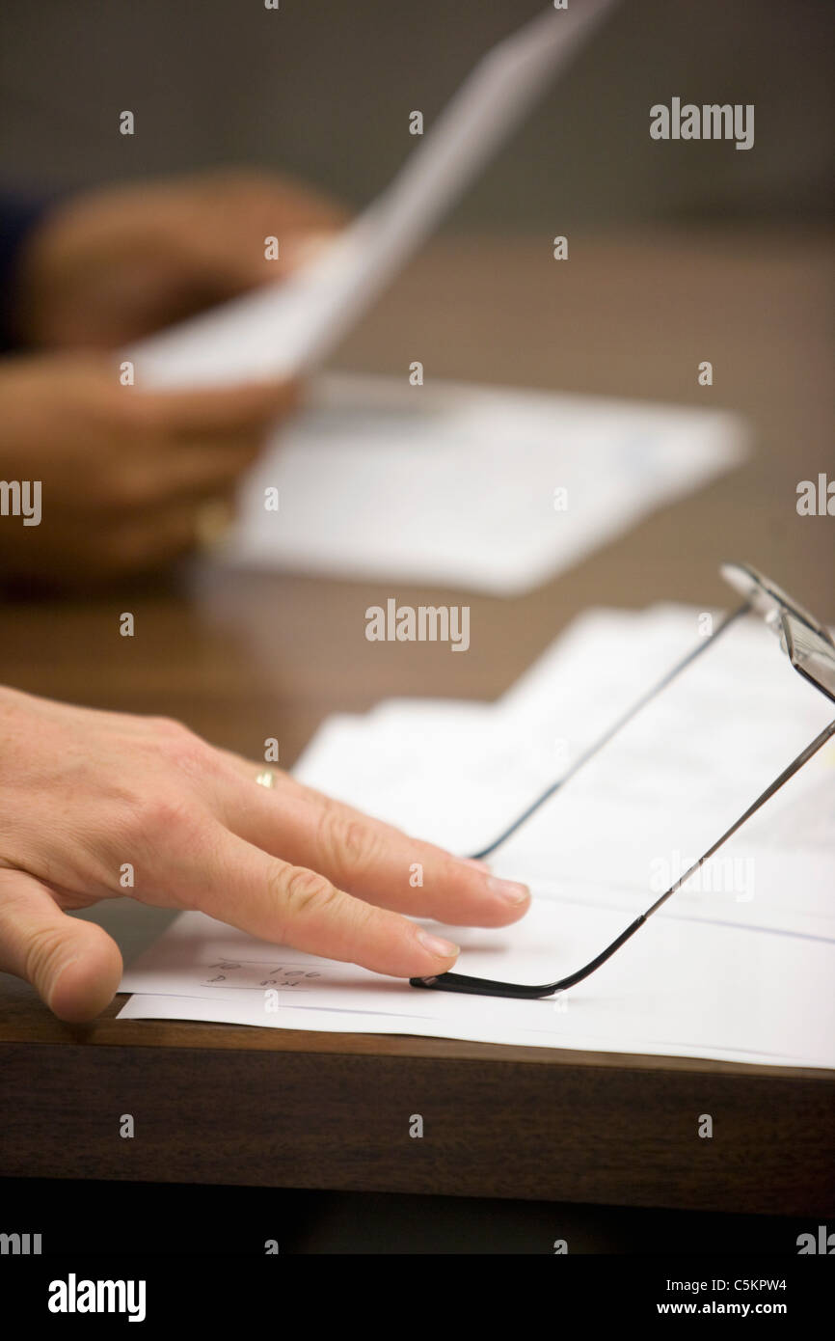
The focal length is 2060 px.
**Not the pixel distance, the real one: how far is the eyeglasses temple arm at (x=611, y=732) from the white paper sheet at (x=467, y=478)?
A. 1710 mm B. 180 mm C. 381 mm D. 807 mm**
C.

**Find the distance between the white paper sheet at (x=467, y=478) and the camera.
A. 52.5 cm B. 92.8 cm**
B.

